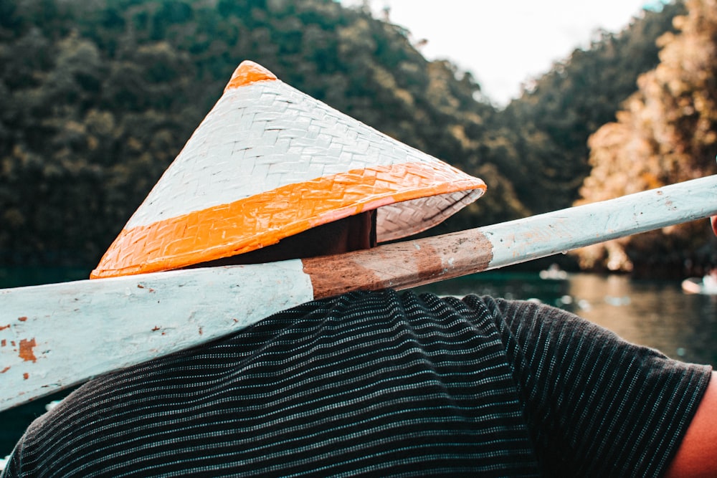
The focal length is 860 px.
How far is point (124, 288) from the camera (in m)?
0.778
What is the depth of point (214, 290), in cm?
80.4
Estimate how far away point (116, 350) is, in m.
0.767
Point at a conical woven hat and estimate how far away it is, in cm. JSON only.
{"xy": [280, 182], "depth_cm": 85.2}
